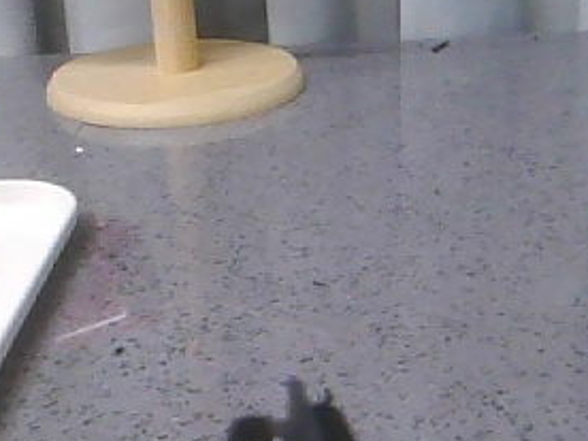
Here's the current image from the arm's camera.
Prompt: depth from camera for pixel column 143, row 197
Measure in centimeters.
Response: 45.8 cm

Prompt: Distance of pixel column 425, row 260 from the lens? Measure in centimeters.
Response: 38.8 cm

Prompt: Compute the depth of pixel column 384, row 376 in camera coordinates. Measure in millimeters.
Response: 315 mm

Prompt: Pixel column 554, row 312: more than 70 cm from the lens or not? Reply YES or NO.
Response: NO

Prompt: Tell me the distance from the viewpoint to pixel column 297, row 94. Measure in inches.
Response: 23.3 in

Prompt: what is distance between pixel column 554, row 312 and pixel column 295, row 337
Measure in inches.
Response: 3.4 in

